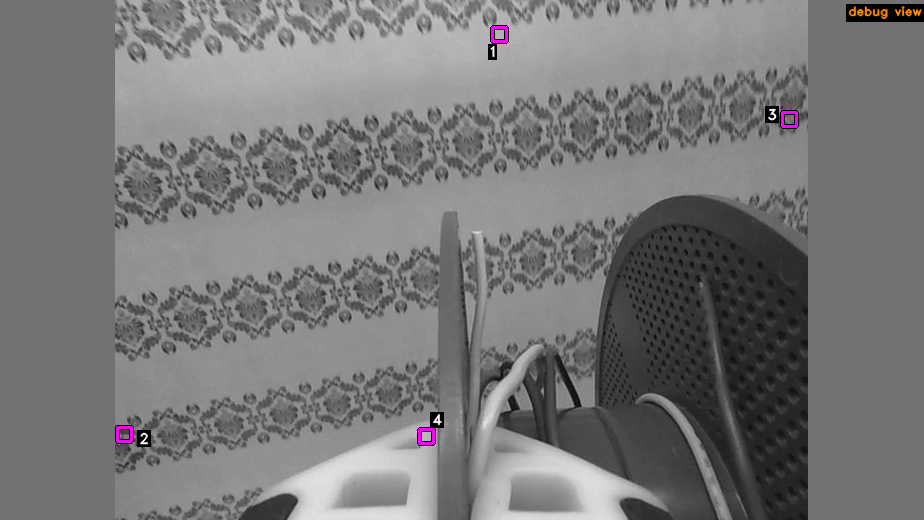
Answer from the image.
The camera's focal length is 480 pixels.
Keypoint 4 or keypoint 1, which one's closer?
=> Keypoint 4
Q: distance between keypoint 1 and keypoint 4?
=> 431 mm
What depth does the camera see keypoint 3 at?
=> 525 mm
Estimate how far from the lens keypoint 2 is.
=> 499 mm
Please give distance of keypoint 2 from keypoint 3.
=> 800 mm
